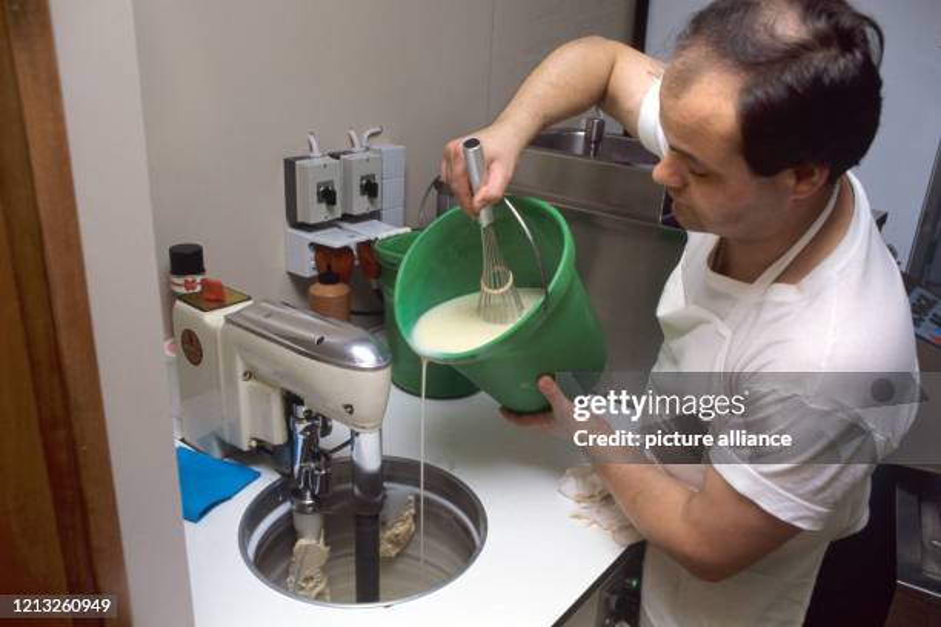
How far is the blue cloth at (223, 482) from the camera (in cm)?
105.2
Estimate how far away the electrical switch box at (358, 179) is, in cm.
137.0
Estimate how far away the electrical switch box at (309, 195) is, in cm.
130.6
